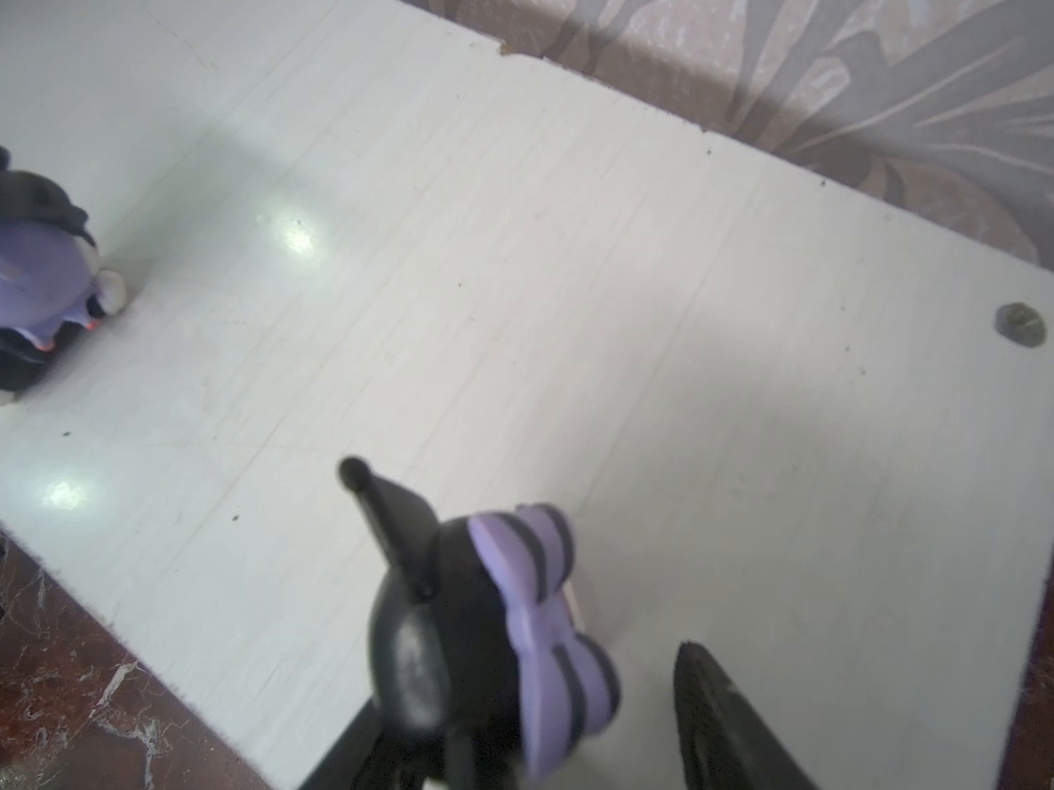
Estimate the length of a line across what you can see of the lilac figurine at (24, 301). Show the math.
Real span ≈ 5.4 cm
Opposite edges: (24, 172), (24, 388)
Apparent span = 388 - 172 = 216 px
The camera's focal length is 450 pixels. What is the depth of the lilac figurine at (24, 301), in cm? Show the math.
Depth = focal length × real span / apparent span = 450 × 5.4 / 216 = 11.2 cm
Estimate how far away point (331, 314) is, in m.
0.131
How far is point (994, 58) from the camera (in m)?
0.236
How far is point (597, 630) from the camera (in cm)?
10.2
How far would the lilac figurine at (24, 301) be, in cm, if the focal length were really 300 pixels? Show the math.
Depth = focal length × real span / apparent span = 300 × 5.4 / 216 = 7.5 cm
